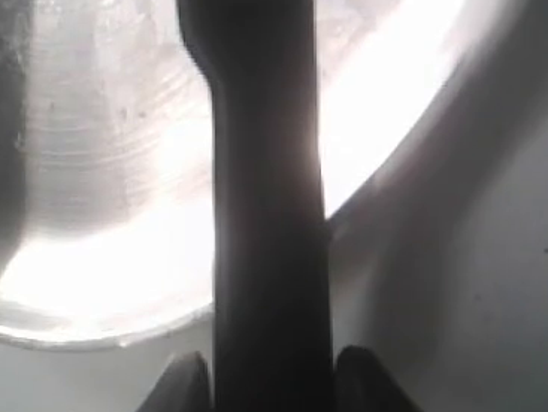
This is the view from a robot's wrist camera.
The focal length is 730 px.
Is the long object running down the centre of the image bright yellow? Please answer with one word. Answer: No
From the camera's point of view, which is nearer: the spot at (260, 121) or the spot at (166, 112)? Answer: the spot at (260, 121)
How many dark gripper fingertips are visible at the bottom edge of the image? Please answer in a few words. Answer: Two fingertips
How far off is the spot at (55, 330) from whoever took this picture? A rough figure will do. Answer: approx. 18cm
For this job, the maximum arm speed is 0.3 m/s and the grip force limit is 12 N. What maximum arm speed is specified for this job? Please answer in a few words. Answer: 0.3 m/s
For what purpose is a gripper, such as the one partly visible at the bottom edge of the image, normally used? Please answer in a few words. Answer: Grasping and holding objects
